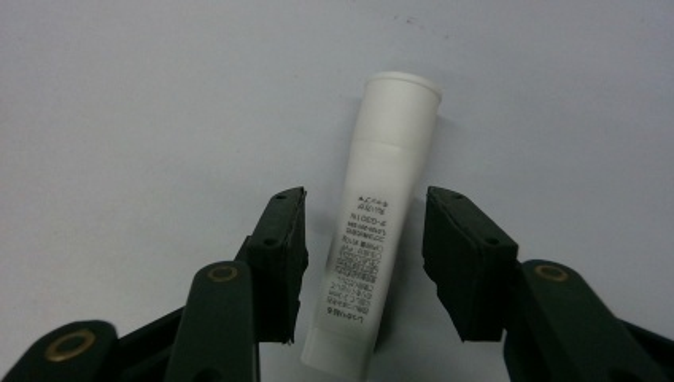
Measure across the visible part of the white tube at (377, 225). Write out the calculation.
True span: about 1.7 cm
Endpoints: (340, 215), (399, 231)
Apparent span = sqrt((399 - 340)^2 + (231 - 215)^2) = 61 px
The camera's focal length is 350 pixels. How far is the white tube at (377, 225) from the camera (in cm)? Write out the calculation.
Distance from the camera = focal length * true span / apparent span = 350 * 1.7 / 61 = 9.8 cm
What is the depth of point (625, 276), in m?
0.107
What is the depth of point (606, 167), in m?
0.111
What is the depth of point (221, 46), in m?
0.134
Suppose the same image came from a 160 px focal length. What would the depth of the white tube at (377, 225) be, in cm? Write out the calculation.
Distance from the camera = focal length * true span / apparent span = 160 * 1.7 / 61 = 4.5 cm
